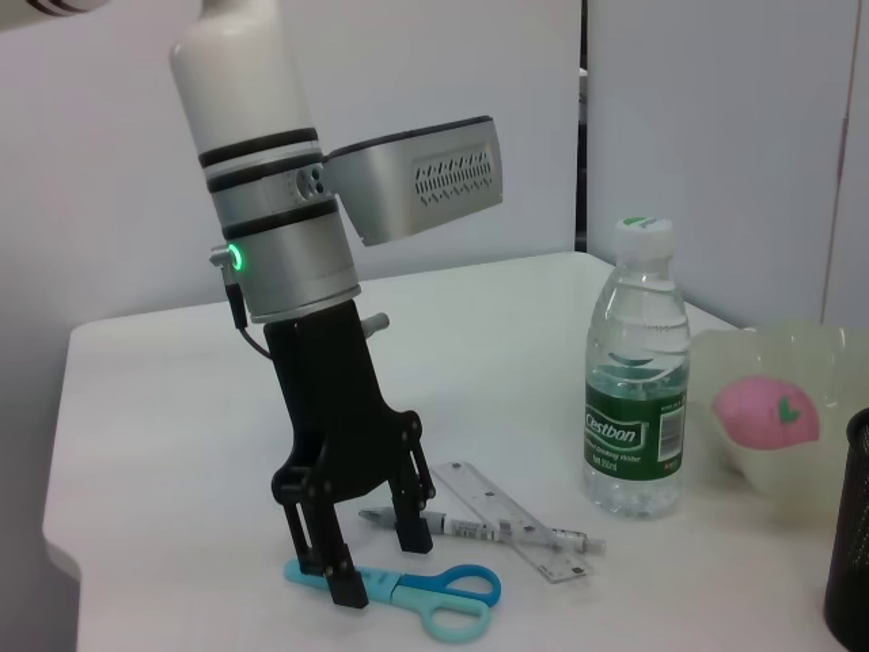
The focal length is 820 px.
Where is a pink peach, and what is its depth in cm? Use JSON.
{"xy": [767, 412], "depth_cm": 51.7}
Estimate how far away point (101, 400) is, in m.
0.692
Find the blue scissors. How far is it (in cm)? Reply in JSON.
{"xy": [435, 592], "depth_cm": 43.6}
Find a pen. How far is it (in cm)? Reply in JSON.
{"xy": [470, 529], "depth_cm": 48.7}
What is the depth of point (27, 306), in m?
0.853
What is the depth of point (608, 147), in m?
0.972
